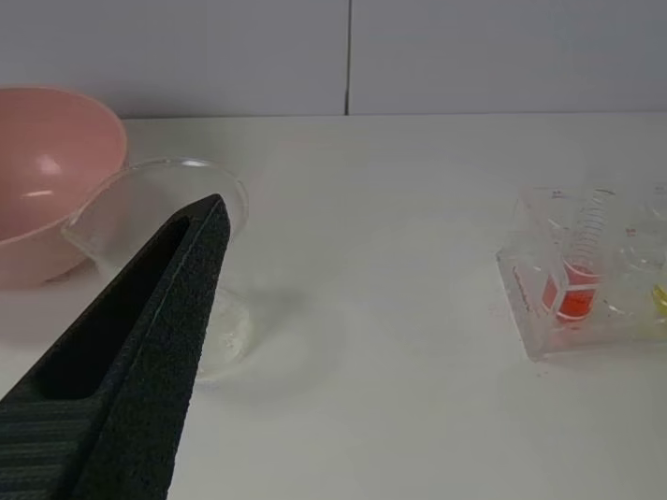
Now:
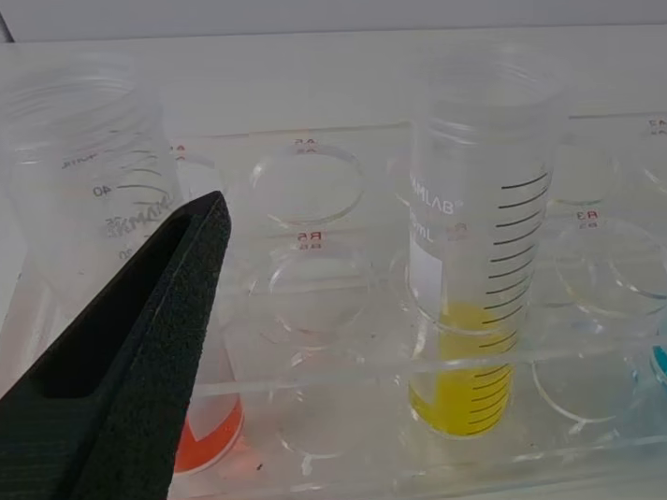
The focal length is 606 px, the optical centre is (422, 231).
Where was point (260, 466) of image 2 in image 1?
[568, 327]
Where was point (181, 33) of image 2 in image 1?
[433, 110]
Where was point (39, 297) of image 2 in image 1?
[429, 256]
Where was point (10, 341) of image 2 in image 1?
[426, 276]
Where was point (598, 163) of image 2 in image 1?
out of view
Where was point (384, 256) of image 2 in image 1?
[590, 237]
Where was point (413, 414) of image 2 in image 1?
[628, 307]
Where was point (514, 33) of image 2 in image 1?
[620, 112]
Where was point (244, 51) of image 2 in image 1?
[472, 123]
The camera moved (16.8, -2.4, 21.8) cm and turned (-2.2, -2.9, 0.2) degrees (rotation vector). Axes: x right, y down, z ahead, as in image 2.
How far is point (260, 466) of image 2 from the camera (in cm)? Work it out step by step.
In image 1: (568, 327)
Lens distortion: small
Without the rotation = (568, 327) rotated by (2.2, 2.9, -0.2) degrees = (600, 304)
Parallax in x = 600 - 260 = 340 px
Pixels from centre = 600 - 422 = 178 px
Depth = (focal length * move right - pixels from centre * move ahead) / parallax = (606 * 16.8 - 178 * 21.8) / 340 = (10180.8 - 3880.4) / 340 = 6300.4 / 340 = 18.5 cm
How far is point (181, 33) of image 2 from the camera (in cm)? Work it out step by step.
In image 1: (433, 110)
Lens distortion: small
Without the rotation = (433, 110) rotated by (2.2, 2.9, -0.2) degrees = (463, 85)
Parallax in x = 463 - 181 = 282 px
Pixels from centre = 463 - 422 = 41 px
Depth = (focal length * move right - pixels from centre * move ahead) / parallax = (606 * 16.8 - 41 * 21.8) / 282 = (10180.8 - 893.8) / 282 = 9287 / 282 = 32.9 cm
